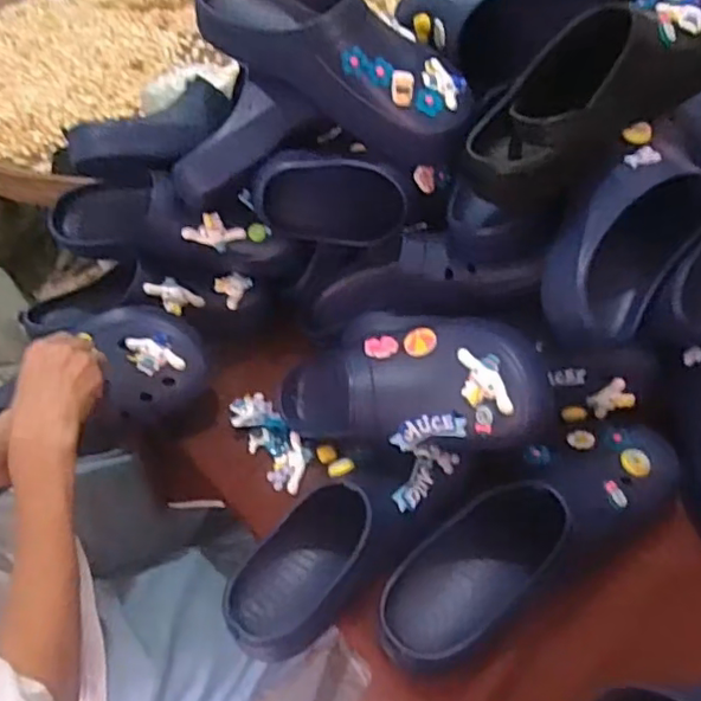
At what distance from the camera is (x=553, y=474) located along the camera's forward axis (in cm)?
61.5

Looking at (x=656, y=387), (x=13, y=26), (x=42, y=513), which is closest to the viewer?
(x=42, y=513)

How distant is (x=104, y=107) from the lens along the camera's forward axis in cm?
107.0

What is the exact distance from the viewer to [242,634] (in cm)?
55.6

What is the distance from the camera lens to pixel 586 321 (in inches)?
21.48

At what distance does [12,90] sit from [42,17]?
23.9 cm

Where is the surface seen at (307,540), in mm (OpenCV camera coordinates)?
(-43, 187, 678)

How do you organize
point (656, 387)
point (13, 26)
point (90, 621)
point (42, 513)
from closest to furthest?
1. point (42, 513)
2. point (656, 387)
3. point (90, 621)
4. point (13, 26)

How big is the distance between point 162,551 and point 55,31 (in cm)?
93.0

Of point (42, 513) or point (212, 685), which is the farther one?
point (212, 685)

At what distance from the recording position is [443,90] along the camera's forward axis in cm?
64.3

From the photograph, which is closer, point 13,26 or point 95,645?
point 95,645

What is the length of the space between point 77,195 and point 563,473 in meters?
0.61

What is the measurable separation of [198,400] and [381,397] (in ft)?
0.82

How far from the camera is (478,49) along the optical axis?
2.221 ft

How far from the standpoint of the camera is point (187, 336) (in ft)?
2.28

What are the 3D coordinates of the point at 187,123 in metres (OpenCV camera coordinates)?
(-0.182, -0.253, 0.764)

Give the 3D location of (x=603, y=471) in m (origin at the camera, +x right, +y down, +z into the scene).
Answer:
(0.224, 0.108, 0.608)

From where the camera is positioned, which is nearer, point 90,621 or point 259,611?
point 259,611

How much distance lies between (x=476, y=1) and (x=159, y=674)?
72.7 cm

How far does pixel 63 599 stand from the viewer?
0.53 meters

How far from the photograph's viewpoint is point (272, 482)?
26.79 inches

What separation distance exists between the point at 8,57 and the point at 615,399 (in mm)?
1115
